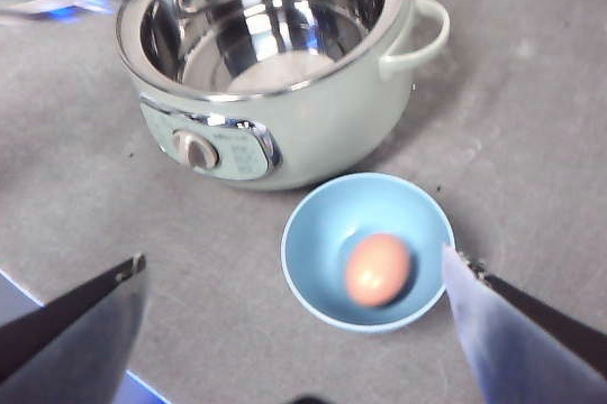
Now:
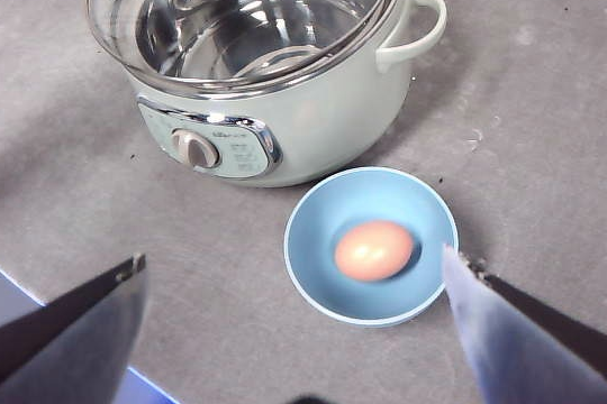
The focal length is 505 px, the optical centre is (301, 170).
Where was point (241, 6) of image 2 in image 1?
[245, 9]
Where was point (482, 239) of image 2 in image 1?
[479, 248]
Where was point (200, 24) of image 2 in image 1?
[204, 26]
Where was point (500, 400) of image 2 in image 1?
on the gripper
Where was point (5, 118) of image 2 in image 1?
[4, 113]
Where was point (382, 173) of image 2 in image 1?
[381, 179]
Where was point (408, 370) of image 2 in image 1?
[401, 377]
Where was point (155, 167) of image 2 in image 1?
[154, 167]
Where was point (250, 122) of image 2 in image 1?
[251, 125]
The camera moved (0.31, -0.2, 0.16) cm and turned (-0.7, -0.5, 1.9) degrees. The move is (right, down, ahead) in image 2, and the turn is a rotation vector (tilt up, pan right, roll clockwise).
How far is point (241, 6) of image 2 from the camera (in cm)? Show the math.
Match in image 1: (245, 9)
Lens distortion: small
With the camera's turn undone = (245, 9) rotated by (0.7, 0.5, -1.9) degrees = (244, 4)
Parallax in x = 244 - 241 = 3 px, too small to triangulate
Depth ≈ 48.8 cm
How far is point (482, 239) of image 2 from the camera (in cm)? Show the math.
Match in image 1: (479, 248)
Lens distortion: small
With the camera's turn undone = (479, 248) rotated by (0.7, 0.5, -1.9) degrees = (486, 236)
Parallax in x = 486 - 482 = 4 px, too small to triangulate
Depth ≈ 39.6 cm
